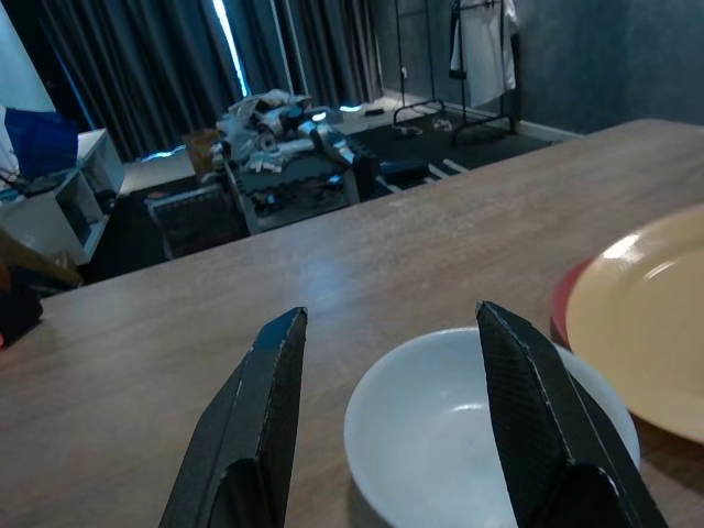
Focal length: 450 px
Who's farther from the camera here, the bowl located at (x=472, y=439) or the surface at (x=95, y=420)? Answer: surface at (x=95, y=420)
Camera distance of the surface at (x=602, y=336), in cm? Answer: 31.9
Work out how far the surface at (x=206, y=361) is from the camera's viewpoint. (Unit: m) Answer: 0.391
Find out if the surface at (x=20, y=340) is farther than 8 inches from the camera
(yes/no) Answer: Yes.
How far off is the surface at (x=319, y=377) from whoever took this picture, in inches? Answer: 13.6
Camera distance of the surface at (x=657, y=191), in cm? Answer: 52.9
